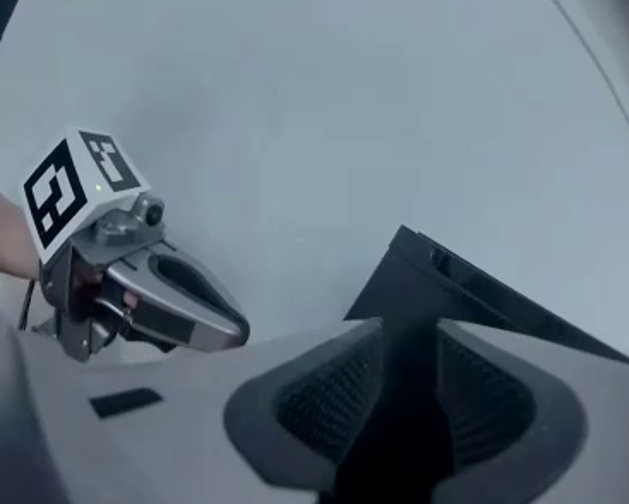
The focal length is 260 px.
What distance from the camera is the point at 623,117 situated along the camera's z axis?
0.459 metres

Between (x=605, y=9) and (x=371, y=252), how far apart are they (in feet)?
4.728

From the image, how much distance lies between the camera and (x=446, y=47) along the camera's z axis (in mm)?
426

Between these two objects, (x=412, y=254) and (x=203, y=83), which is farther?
(x=203, y=83)

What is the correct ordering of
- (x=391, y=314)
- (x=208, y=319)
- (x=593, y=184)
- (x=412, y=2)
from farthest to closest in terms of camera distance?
(x=593, y=184) → (x=412, y=2) → (x=391, y=314) → (x=208, y=319)

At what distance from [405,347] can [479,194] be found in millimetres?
516

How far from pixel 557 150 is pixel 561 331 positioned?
30.11 inches

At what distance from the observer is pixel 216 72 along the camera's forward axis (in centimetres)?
45.1

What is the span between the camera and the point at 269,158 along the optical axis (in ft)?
1.666

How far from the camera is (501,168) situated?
20.70 inches

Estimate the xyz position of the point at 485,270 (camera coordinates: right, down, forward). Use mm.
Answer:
(460, 69, 615)

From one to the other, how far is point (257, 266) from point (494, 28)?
2.762 feet

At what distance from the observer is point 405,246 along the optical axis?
0.263 meters

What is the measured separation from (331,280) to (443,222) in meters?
0.296

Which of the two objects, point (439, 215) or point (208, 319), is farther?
point (439, 215)

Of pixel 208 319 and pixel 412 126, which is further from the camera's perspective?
pixel 412 126

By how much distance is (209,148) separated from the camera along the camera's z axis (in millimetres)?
499

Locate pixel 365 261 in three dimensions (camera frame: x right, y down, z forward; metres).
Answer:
(0.113, 0.023, 0.583)

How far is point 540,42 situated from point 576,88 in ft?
0.746

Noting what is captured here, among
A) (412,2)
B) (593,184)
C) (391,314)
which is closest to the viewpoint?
(391,314)

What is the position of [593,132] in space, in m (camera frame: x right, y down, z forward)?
(0.955, -0.385, 0.486)

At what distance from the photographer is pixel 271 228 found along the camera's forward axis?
1.812ft

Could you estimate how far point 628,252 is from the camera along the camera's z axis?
0.671 metres
